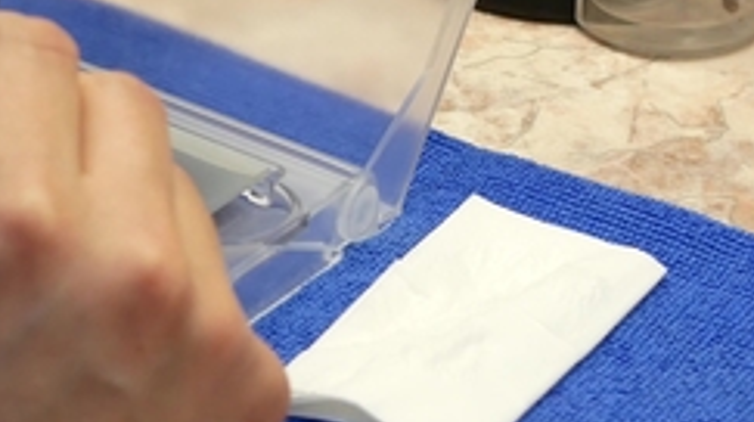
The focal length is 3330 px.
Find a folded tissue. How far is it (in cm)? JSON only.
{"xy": [466, 333], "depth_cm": 76.0}
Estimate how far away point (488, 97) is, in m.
0.86
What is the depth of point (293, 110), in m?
0.83
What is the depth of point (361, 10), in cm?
83.7
